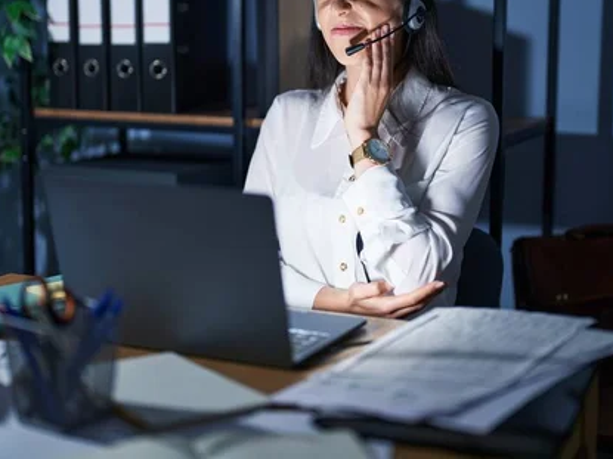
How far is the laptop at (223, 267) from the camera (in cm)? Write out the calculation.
Opposite edges: (61, 273), (364, 320)
True size ≈ 30.6 cm
Apparent size = √((364 - 61)² + (320 - 273)²) = 307 px
Focal length ≈ 1060 px
Distance = focal length · true size / apparent size = 1060 · 30.6 / 307 = 105.7 cm
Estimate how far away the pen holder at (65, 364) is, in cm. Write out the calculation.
Opposite edges: (83, 314), (83, 425)
True size ≈ 9.2 cm
Apparent size = 425 - 314 = 111 px
Distance = focal length · true size / apparent size = 1060 · 9.2 / 111 = 87.9 cm
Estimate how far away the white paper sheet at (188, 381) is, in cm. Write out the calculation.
Opposite edges: (114, 385), (265, 397)
True size ≈ 14.0 cm
Apparent size = √((265 - 114)² + (397 - 385)²) = 151 px
Distance = focal length · true size / apparent size = 1060 · 14.0 / 151 = 98.3 cm
